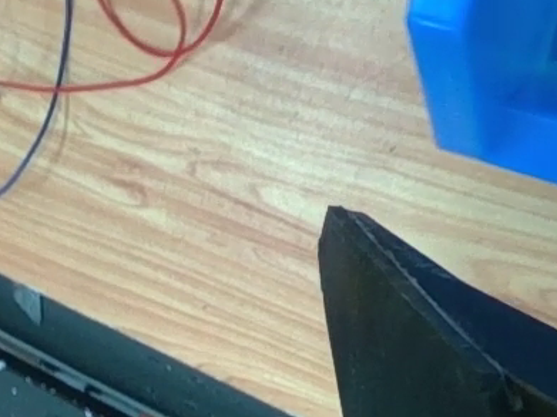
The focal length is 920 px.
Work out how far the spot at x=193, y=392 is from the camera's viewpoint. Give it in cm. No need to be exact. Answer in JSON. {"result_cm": 36}
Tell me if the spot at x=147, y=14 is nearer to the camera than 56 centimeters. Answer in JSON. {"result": true}
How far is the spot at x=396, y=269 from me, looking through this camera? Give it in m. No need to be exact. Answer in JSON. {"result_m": 0.11}
